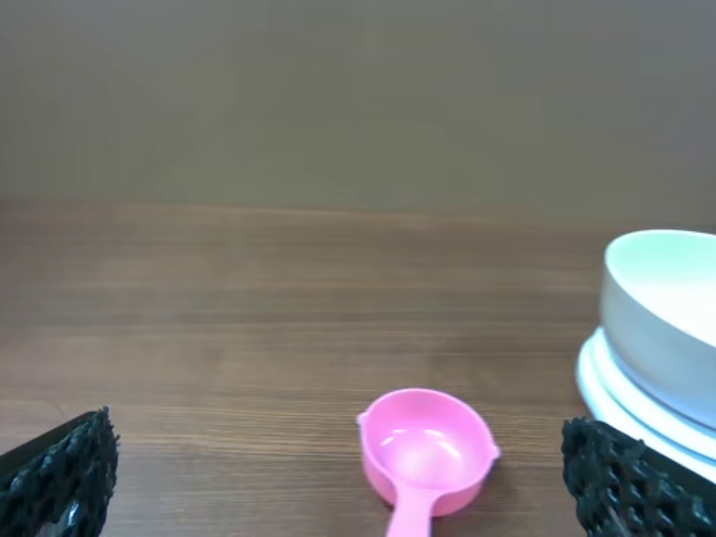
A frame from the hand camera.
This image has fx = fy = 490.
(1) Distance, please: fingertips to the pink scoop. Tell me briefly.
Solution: It's 21.7 cm.
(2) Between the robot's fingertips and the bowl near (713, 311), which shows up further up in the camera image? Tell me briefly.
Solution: The bowl near (713, 311) is further up in the camera image.
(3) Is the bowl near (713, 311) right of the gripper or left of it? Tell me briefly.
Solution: Right, I think.
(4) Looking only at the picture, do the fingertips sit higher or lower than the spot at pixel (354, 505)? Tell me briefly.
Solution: The fingertips are higher in the picture.
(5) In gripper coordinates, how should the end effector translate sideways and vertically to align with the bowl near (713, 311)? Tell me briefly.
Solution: Shift 26.7 cm to the right and 11.0 cm down.
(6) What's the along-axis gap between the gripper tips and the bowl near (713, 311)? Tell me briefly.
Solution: Still 23.3 cm.
